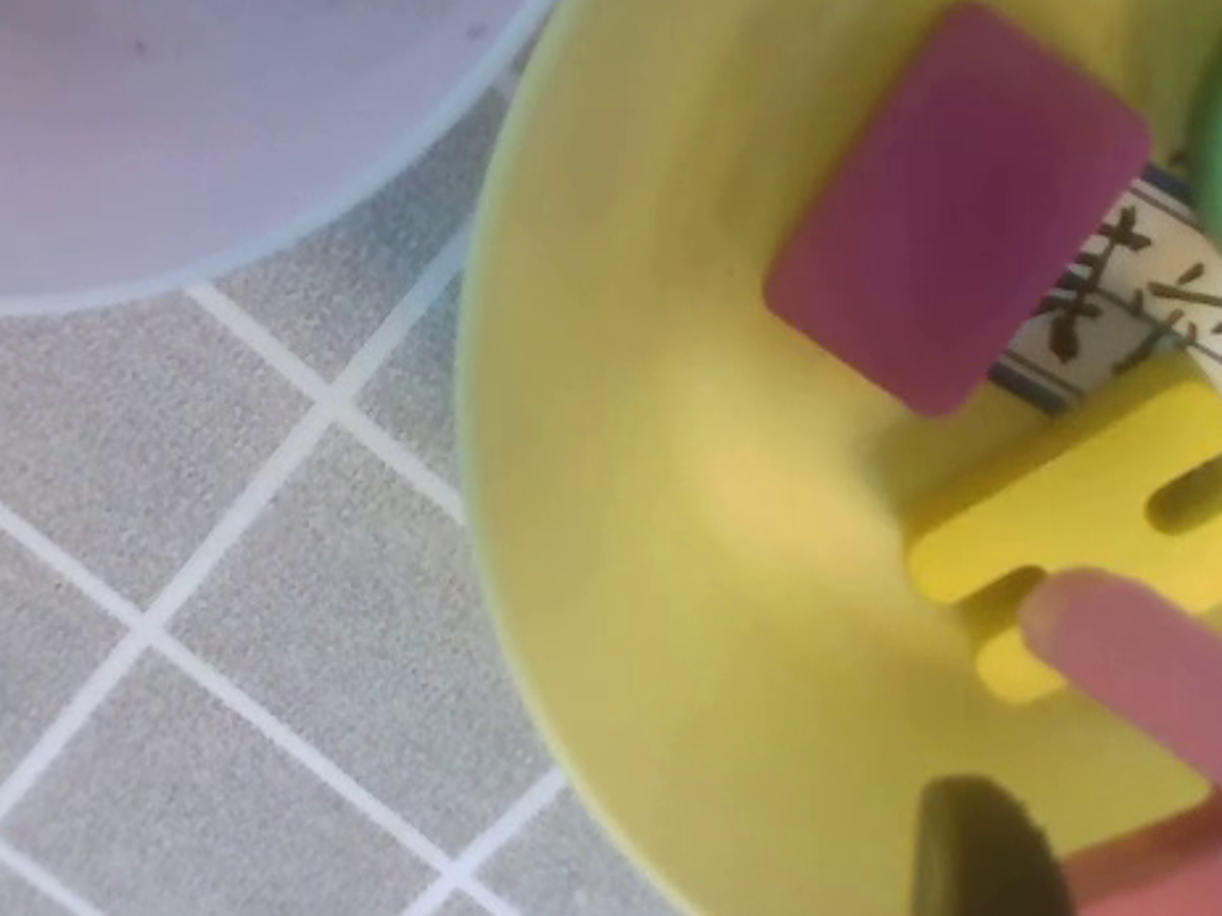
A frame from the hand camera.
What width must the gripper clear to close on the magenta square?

2.3 centimetres

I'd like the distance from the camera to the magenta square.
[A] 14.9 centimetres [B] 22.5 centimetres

[A]

